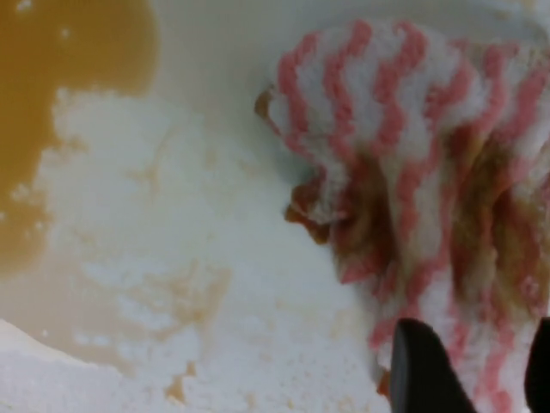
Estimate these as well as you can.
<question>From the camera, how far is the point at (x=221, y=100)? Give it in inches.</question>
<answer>6.1 inches</answer>
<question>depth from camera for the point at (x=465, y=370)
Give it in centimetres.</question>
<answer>13.6 centimetres</answer>
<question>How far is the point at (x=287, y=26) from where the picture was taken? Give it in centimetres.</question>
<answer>15.1 centimetres</answer>
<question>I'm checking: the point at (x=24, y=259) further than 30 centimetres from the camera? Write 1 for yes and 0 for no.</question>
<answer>0</answer>
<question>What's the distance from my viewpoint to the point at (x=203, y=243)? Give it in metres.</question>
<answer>0.169 metres</answer>
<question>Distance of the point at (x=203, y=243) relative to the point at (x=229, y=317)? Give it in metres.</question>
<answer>0.026 metres</answer>
